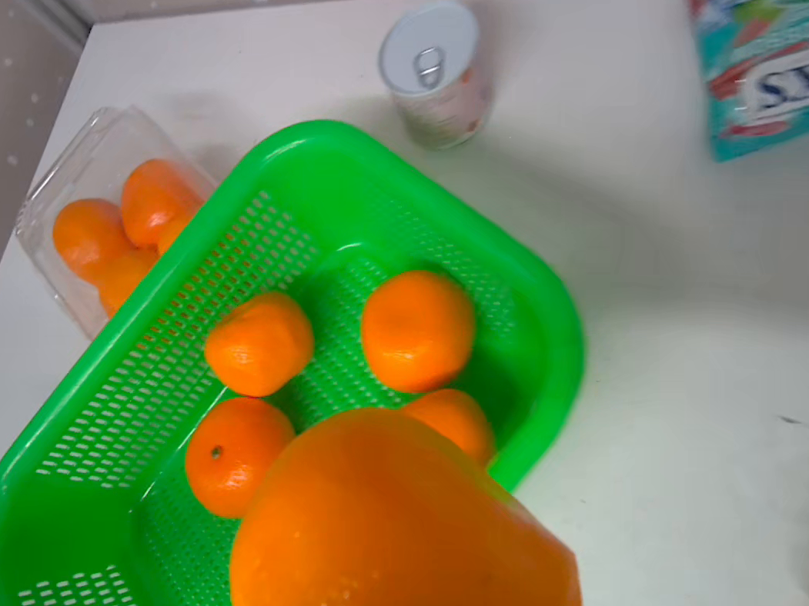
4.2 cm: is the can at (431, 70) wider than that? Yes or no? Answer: yes
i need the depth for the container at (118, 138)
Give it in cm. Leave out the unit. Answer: 45.2
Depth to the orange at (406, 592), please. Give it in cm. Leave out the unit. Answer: 7.6
